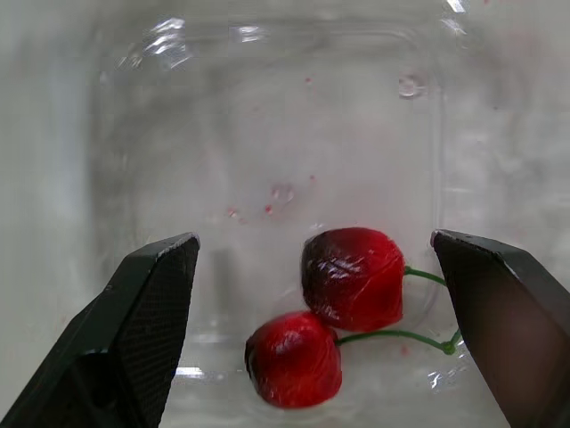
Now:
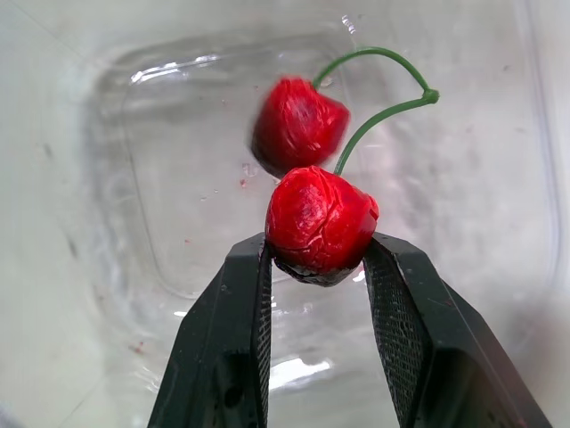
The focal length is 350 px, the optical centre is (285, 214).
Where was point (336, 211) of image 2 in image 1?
moved
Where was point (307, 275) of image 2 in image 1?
on the gripper
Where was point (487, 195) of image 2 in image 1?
out of view
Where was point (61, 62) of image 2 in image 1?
out of view
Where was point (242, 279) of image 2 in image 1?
on the gripper
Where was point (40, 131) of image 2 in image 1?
out of view
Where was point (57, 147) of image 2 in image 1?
out of view
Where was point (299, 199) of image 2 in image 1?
moved
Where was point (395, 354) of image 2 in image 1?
on the gripper
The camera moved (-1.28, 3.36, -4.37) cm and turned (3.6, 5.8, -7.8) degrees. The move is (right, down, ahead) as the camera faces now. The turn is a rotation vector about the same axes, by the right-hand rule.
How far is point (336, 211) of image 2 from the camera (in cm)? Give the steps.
Same point in image 1: it moved, so can't triangulate
Depth ~ 8.3 cm
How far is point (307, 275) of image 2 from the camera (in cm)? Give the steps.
Same point in image 1: it moves with the camera, so can't triangulate
Depth ~ 8.9 cm
